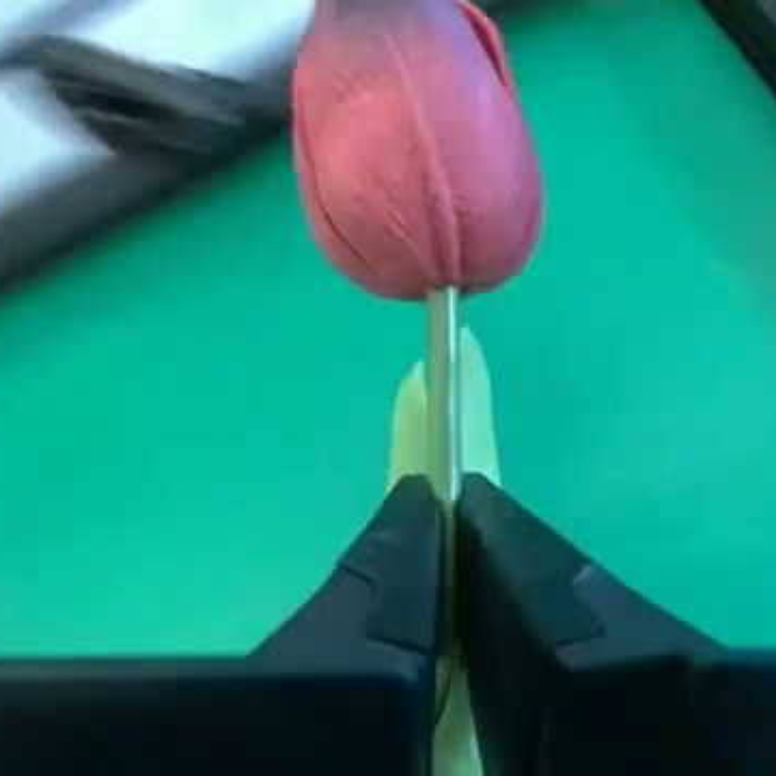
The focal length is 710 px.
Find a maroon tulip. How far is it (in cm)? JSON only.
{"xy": [419, 175], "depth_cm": 9.4}
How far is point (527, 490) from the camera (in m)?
0.171
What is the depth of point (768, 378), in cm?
16.4
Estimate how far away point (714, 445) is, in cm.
16.4
